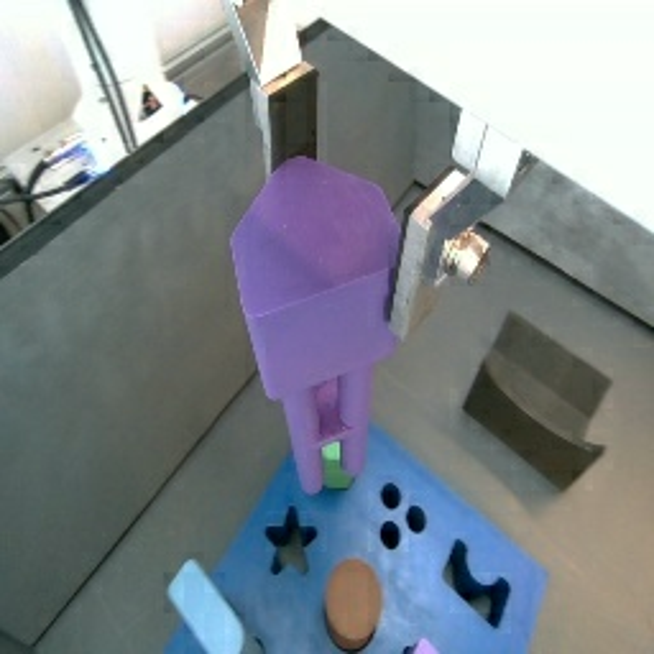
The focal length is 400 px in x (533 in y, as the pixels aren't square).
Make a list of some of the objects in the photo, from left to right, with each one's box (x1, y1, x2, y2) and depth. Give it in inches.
- light blue block: [169, 559, 245, 654], 9.2 in
- blue shape sorting board: [212, 427, 547, 654], 14.1 in
- green block: [322, 442, 353, 490], 13.9 in
- brown oval block: [324, 559, 383, 651], 11.1 in
- dark gray curved block: [462, 314, 611, 488], 18.1 in

